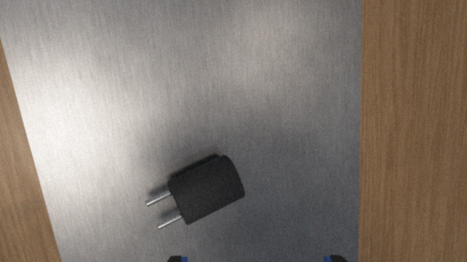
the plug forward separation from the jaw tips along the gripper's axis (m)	0.090
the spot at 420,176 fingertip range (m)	0.254
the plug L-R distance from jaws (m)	left by 0.020
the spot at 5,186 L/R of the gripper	left
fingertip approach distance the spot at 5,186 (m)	0.084
